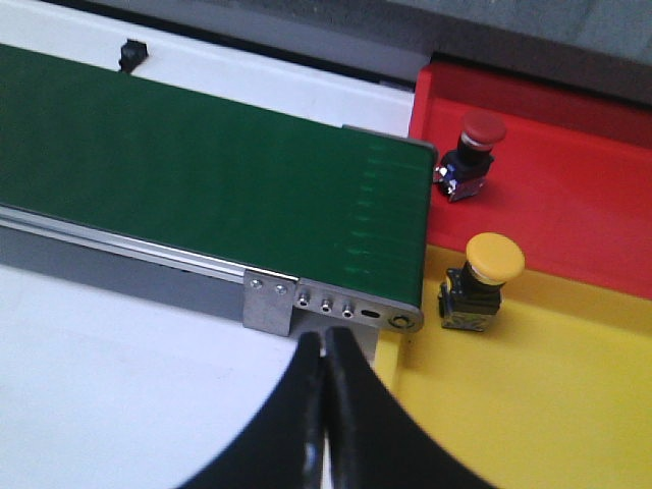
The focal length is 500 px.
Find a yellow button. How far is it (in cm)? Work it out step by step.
Pixel: (487, 275)
Edge pixels: (482, 234), (508, 280)
Span in the image = sqrt((508 - 482)^2 + (280 - 234)^2) = 53 px
Physical span ≈ 3.5 cm
Distance from the camera = focal length * physical span / span in the image = 500 * 3.5 / 53 = 33.0 cm
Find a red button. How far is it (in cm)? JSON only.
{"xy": [474, 148], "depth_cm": 41.4}
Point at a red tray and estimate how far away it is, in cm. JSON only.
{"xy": [571, 194], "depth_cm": 48.6}
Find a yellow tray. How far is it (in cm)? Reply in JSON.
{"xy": [530, 408], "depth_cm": 34.2}
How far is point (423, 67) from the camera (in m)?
0.537
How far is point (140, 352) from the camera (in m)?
0.336
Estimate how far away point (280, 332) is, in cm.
35.2
